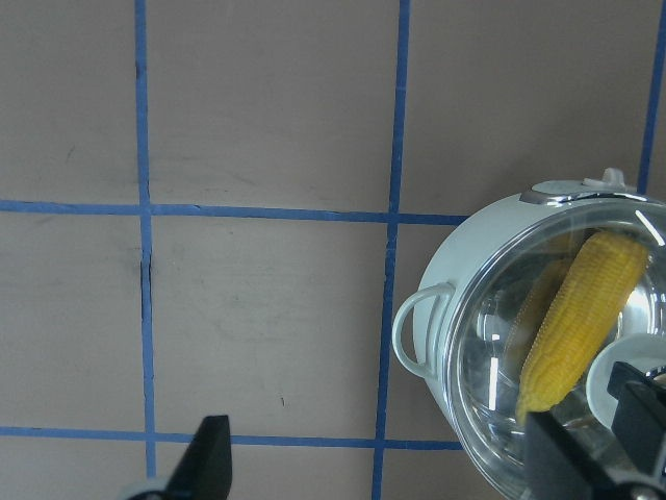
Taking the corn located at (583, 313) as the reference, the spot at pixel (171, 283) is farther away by 86 millimetres.
